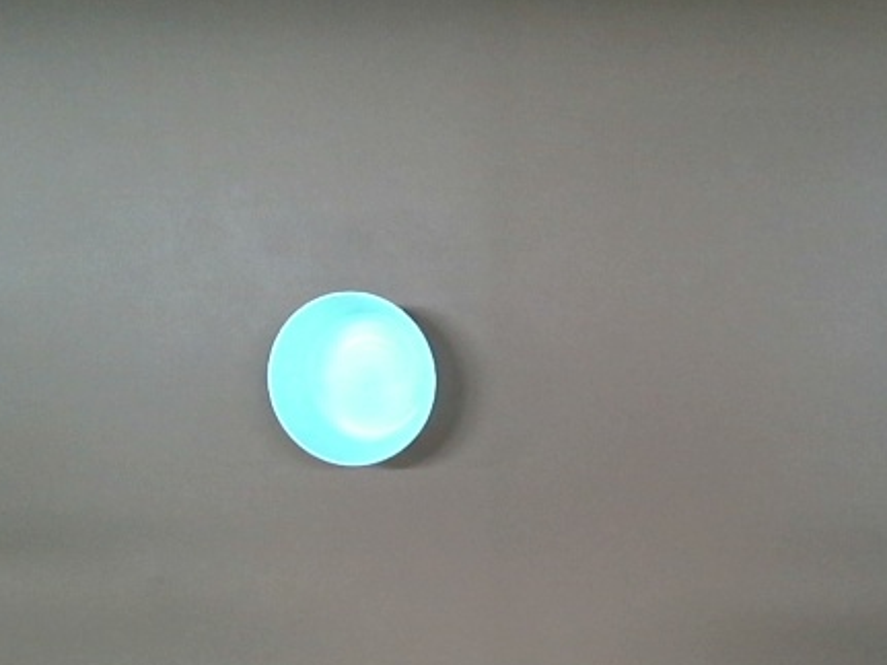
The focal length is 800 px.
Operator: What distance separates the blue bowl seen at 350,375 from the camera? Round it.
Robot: approximately 23 in
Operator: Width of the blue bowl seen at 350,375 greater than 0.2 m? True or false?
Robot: false
